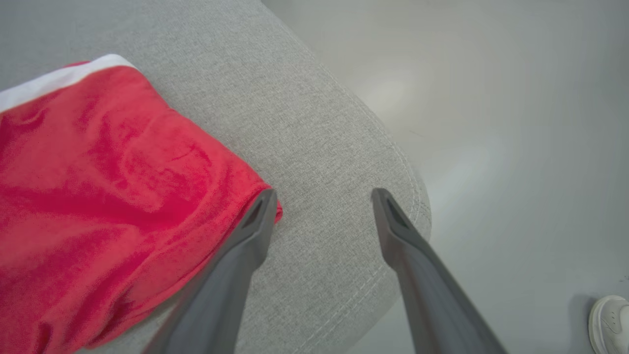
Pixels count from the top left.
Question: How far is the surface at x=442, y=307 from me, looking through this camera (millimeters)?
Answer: 62

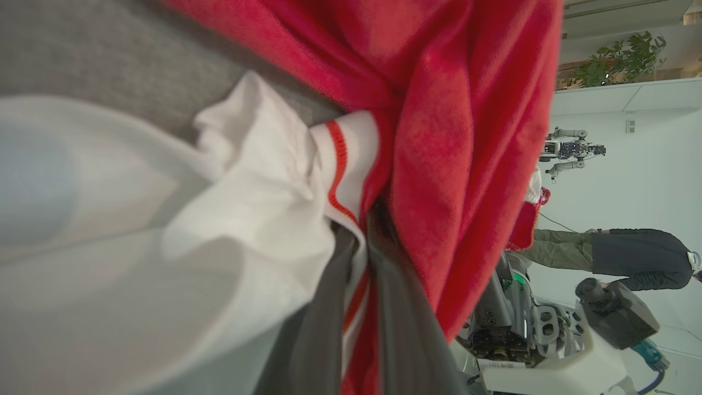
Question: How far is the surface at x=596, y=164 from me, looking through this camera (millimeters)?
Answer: 2784

